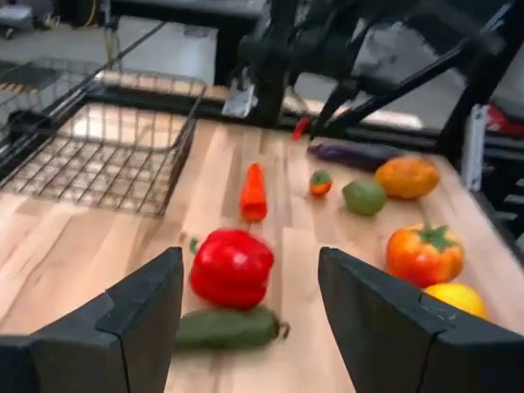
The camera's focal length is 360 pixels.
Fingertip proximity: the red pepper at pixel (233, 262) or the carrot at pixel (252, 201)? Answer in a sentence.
Of the red pepper at pixel (233, 262) and the carrot at pixel (252, 201), the one the claw is nearest to is the red pepper.

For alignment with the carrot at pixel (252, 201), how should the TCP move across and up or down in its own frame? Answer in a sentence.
The alignment correction needed for the carrot at pixel (252, 201) in the tool frame is 3.1 cm right and 10.6 cm down.

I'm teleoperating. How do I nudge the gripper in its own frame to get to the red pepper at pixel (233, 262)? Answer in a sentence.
The fingertips will meet the red pepper at pixel (233, 262) after a gripper-frame move of 0.1 cm right, 11.6 cm down and 20.2 cm forward.

